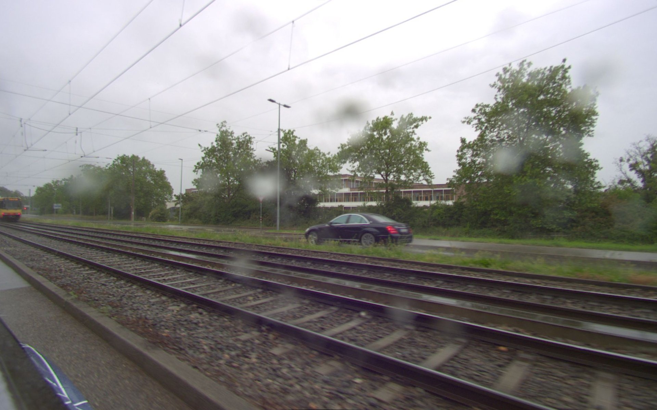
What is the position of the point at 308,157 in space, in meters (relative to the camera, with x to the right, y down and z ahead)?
(-1.74, -5.18, 38.99)

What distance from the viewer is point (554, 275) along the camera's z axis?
7.16 m

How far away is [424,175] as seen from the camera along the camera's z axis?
108ft

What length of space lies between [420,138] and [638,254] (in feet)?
78.6

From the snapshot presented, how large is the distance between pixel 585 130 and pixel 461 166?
32.9ft

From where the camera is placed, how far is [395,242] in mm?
11099

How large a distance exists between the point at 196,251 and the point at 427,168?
23586 millimetres

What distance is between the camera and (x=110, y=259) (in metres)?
11.2

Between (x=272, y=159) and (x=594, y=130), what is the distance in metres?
33.2

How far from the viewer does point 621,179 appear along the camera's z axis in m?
34.5

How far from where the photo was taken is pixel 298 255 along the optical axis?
11.9 m

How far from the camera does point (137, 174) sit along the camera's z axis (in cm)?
7434

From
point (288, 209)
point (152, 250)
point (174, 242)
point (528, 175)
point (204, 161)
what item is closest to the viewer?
point (152, 250)

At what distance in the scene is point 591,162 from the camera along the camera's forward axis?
2553 cm

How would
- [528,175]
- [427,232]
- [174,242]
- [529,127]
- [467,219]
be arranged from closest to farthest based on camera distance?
[427,232]
[174,242]
[528,175]
[529,127]
[467,219]

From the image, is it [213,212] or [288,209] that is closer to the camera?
[288,209]

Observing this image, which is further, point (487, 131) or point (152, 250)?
point (487, 131)

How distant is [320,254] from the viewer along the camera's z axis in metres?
11.5

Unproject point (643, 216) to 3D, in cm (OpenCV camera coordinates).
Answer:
(2517, 98, 2685)

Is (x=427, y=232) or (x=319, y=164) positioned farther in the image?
(x=319, y=164)

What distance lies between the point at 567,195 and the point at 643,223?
4.80m

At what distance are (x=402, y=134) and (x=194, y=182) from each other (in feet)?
89.4

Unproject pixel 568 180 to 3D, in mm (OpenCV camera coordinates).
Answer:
(17650, -1624, 24540)
